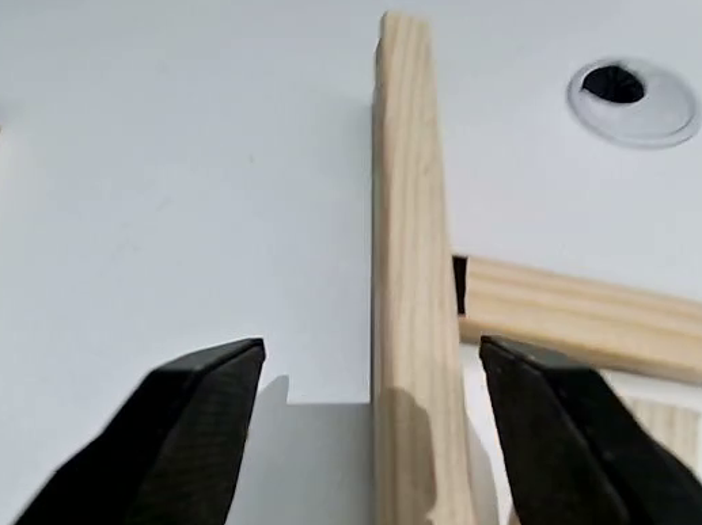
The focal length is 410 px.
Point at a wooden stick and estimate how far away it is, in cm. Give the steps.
Location: (611, 326)
Edges: (622, 369), (637, 291)
Span in the image = sqrt((637 - 622)**2 + (369 - 291)**2) = 79 px
Real span ~ 2.6 cm
Distance = focal length * real span / span in the image = 410 * 2.6 / 79 = 13.5 cm
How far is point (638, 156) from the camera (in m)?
0.169
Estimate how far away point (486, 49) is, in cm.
19.8
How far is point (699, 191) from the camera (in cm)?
16.1
